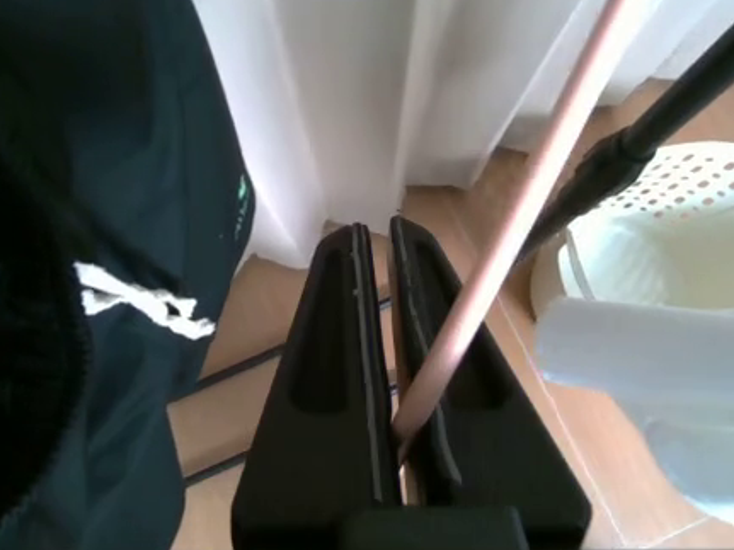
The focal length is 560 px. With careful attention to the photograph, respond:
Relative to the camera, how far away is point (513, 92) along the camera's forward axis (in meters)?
0.891

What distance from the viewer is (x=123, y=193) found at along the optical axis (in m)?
0.247

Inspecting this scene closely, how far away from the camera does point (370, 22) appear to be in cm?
54.9

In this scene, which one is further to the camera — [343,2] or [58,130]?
[343,2]

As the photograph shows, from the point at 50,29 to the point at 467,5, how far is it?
1.903 feet

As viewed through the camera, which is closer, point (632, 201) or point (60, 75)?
point (60, 75)

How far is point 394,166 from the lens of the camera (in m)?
0.890

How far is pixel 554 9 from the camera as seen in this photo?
70.9cm

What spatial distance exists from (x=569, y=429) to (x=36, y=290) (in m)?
1.139

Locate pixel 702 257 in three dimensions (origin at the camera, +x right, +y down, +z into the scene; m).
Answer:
(0.642, -0.033, 1.095)

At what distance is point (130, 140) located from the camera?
246mm

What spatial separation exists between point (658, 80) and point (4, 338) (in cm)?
141.2

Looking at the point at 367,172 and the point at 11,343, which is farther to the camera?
the point at 367,172

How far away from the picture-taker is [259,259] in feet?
3.953

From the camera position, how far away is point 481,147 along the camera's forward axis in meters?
1.076

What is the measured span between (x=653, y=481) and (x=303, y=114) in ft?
3.191

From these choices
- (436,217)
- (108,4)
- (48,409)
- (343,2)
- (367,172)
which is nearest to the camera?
(48,409)

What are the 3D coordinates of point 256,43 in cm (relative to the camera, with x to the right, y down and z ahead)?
(-11.0, -23.1, 54.2)

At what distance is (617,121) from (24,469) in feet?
4.377

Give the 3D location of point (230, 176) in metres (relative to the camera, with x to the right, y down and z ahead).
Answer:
(-0.107, -0.078, 0.429)

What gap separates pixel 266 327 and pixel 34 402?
39.75 inches

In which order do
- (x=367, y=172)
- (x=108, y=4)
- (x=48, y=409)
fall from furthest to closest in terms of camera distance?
(x=367, y=172)
(x=108, y=4)
(x=48, y=409)

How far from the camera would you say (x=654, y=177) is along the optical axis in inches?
41.28
